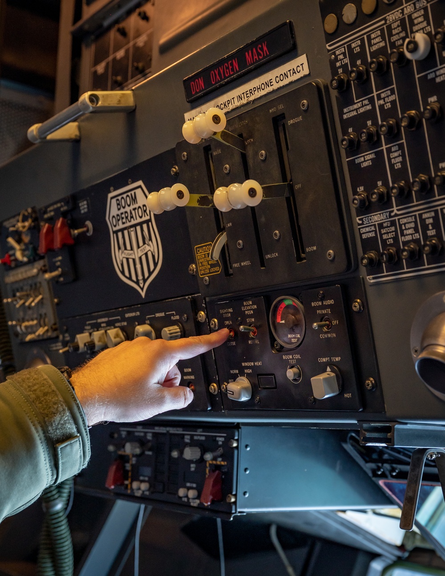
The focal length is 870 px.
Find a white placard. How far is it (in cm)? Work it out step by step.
Pixel: (256, 87)
Endpoints: (184, 119), (308, 63)
Apparent span = √((308 − 184)² + (119 − 63)²) = 136 px
Real span ≈ 11.9 cm
Distance = focal length × real span ÷ apparent span = 870 × 11.9 ÷ 136 = 76.1 cm
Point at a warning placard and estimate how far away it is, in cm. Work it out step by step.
Pixel: (206, 260)
Endpoints: (200, 244), (212, 274)
Apparent span = √((212 − 200)² + (274 − 244)²) = 32 px
Real span ≈ 3.1 cm
Distance = focal length × real span ÷ apparent span = 870 × 3.1 ÷ 32 = 84.3 cm
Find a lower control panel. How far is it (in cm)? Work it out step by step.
Pixel: (164, 464)
Endpoints: (92, 457), (236, 471)
Apparent span = √((236 − 92)² + (471 − 457)²) = 145 px
Real span ≈ 15.8 cm
Distance = focal length × real span ÷ apparent span = 870 × 15.8 ÷ 145 = 94.8 cm
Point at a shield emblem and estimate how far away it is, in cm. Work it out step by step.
Pixel: (134, 237)
Endpoints: (126, 186), (143, 297)
Apparent span = √((143 − 126)² + (297 − 186)²) = 112 px
Real span ≈ 11.9 cm
Distance = focal length × real span ÷ apparent span = 870 × 11.9 ÷ 112 = 92.4 cm
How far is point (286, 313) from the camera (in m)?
0.777
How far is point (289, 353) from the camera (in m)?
0.775
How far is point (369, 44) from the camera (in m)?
0.691
